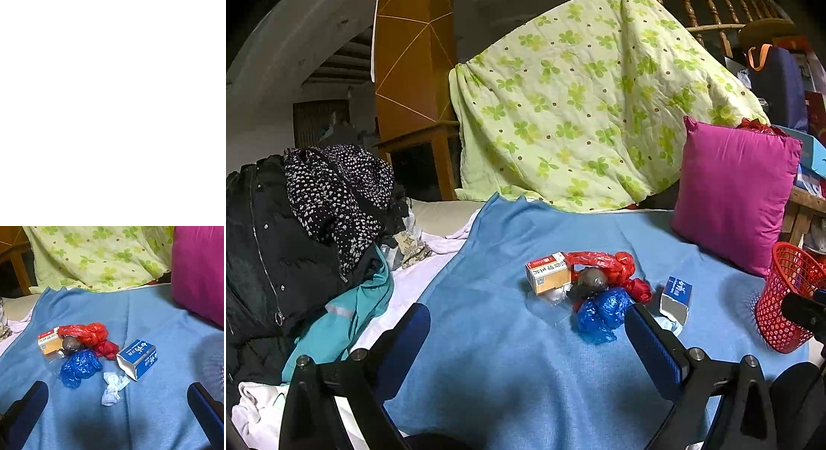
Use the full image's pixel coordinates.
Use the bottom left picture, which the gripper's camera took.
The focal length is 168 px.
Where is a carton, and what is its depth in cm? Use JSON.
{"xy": [138, 359], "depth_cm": 35.5}
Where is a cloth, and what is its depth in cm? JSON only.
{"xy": [141, 427], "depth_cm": 28.2}
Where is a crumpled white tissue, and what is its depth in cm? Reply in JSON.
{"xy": [114, 387], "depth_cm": 33.0}
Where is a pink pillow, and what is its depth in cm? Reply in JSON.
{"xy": [220, 264], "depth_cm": 34.6}
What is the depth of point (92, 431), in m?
0.289
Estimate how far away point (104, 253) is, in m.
0.995
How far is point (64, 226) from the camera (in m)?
0.930
